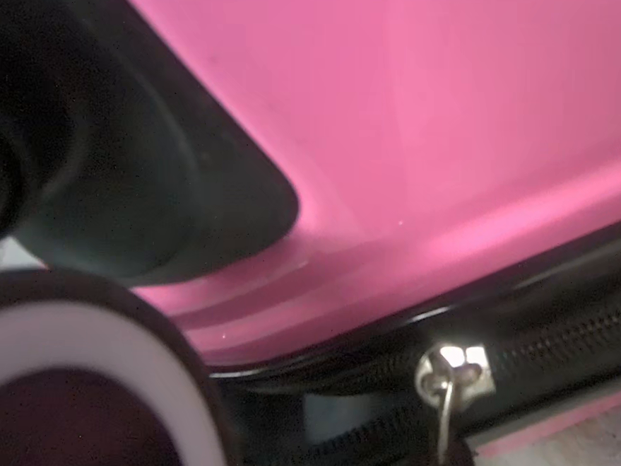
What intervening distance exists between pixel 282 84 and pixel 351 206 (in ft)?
0.073

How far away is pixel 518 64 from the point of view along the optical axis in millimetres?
58

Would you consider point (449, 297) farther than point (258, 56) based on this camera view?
Yes

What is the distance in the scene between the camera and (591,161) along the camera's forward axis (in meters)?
0.068

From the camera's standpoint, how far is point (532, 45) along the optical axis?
0.056 m

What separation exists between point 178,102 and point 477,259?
54mm

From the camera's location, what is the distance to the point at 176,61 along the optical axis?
0.208 ft

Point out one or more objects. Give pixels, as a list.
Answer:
- silver zipper slider (454, 370)

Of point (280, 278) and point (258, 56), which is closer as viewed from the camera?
point (258, 56)

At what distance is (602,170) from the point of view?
6.9 centimetres

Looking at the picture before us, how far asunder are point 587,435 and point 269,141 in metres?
0.172

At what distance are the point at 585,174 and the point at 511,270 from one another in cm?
2.3

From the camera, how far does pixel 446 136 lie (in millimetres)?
67

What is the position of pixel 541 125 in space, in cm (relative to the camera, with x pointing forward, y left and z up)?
(6.4, -3.4, 1.5)

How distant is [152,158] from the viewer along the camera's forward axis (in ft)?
0.241

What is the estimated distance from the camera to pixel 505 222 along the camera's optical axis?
0.078 metres

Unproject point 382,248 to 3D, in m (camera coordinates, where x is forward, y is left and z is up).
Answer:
(0.084, -0.013, -0.002)
